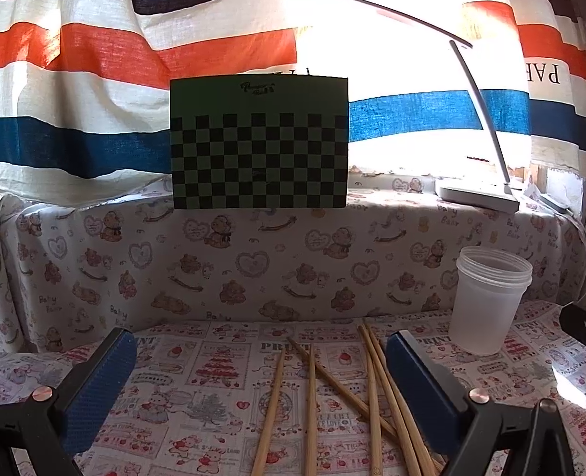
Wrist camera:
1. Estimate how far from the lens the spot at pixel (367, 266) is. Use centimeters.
Roughly 34.2 cm from the viewpoint.
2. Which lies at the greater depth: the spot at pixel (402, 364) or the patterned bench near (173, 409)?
The patterned bench near (173, 409) is further.
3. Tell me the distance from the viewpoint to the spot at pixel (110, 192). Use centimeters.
About 31.5 cm.
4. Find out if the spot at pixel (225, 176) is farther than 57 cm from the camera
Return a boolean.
False
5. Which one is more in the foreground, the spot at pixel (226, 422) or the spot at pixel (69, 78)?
It looks like the spot at pixel (226, 422) is nearer.
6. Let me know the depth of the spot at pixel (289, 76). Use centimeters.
The camera is 24.9 cm from the spot at pixel (289, 76).
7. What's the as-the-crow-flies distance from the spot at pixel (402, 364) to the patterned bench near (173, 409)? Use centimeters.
About 19.6 cm.
